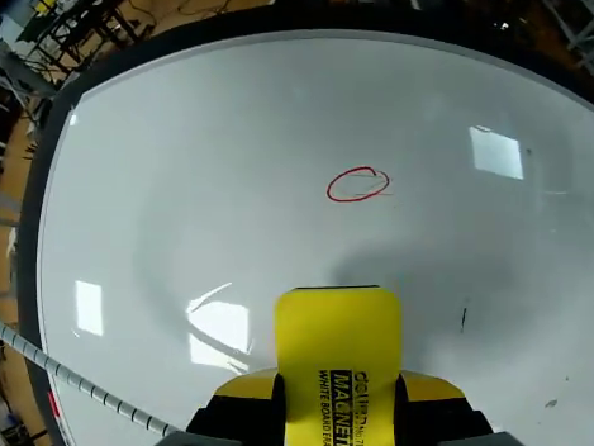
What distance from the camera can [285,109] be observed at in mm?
187

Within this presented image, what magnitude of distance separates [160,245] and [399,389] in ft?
0.594

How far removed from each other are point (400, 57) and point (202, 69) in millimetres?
176

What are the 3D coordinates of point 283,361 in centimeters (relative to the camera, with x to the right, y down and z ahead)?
(-0.7, 5.1, 9.0)

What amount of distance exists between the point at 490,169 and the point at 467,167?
21mm

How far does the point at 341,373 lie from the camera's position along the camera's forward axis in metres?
0.084

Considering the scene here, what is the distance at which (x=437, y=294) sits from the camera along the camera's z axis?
147 millimetres

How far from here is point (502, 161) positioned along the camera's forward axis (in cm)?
15.5

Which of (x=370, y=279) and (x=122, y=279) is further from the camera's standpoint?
(x=122, y=279)

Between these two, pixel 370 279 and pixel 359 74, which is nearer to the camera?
pixel 370 279

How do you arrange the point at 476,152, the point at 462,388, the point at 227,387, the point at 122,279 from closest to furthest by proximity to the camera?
the point at 227,387
the point at 462,388
the point at 476,152
the point at 122,279

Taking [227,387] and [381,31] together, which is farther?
[381,31]

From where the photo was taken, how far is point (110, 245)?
0.631ft

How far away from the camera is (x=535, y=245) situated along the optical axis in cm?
14.0

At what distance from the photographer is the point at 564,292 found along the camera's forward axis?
127mm

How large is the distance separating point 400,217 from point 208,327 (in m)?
0.147

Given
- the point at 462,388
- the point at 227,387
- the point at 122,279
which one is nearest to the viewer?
the point at 227,387

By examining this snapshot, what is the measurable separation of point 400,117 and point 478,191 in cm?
7.7

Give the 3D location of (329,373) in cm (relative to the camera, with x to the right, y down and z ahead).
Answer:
(1.1, 5.4, 8.5)

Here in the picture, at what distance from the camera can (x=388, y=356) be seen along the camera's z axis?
3.27 inches

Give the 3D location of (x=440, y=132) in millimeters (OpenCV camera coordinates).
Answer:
(100, -69, 166)

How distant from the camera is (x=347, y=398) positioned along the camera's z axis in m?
0.082

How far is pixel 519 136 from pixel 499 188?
0.200 feet
